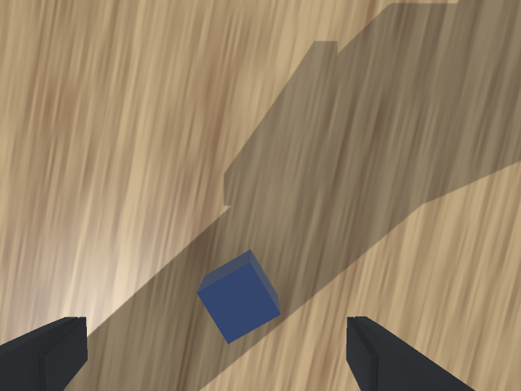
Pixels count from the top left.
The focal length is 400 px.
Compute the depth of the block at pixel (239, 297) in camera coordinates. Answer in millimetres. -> 201 mm.
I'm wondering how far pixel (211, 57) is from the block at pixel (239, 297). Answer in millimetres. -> 130 mm.
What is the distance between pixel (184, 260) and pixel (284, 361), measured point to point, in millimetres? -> 84 mm.
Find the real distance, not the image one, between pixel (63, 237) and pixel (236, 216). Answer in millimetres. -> 101 mm.
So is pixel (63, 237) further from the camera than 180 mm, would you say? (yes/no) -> Yes.
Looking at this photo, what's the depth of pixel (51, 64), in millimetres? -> 221 mm.
